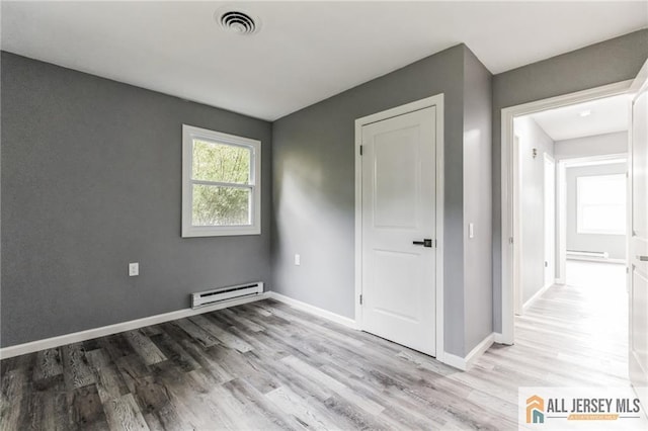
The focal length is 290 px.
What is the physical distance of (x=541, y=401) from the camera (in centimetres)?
185

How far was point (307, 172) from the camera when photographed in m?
3.56

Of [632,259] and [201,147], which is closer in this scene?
[632,259]

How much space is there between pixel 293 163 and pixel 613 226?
7.93 meters

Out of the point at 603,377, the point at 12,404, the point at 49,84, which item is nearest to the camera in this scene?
the point at 12,404

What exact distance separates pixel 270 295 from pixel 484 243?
276 cm

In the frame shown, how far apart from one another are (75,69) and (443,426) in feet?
12.9

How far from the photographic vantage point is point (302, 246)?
3.65 m

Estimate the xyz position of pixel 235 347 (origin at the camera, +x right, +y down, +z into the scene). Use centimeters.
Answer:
(-78, 116, 258)

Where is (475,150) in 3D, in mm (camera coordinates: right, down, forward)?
(1235, -533, 2404)

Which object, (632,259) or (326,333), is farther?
(326,333)

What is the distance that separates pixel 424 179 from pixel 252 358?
202 cm

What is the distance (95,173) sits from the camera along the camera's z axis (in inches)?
109

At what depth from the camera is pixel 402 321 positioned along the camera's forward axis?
2.60 meters

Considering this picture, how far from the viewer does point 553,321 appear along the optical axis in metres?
3.22

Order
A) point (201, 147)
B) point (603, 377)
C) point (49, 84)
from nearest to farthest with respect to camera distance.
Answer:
point (603, 377) < point (49, 84) < point (201, 147)

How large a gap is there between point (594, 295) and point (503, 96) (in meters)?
3.44

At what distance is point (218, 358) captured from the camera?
2.38 metres

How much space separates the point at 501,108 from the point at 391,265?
1727 millimetres

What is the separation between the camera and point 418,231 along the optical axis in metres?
2.47

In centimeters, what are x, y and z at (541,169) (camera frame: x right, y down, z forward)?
(321, -68, 436)

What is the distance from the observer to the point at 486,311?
2.59 m

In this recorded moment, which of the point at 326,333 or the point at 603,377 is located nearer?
the point at 603,377
